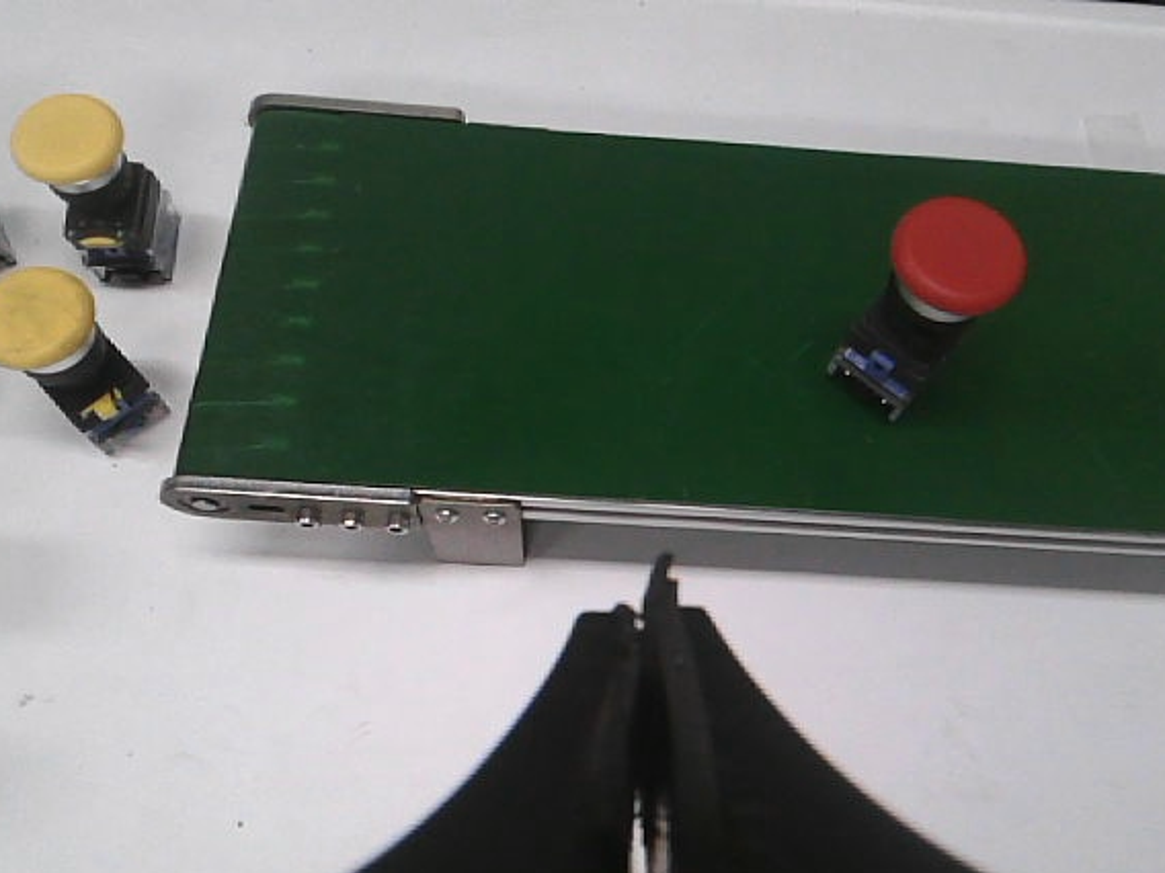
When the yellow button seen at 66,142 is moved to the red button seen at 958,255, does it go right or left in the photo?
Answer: right
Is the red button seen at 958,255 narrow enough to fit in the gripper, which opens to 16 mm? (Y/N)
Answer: N
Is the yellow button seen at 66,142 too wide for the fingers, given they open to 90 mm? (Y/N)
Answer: N
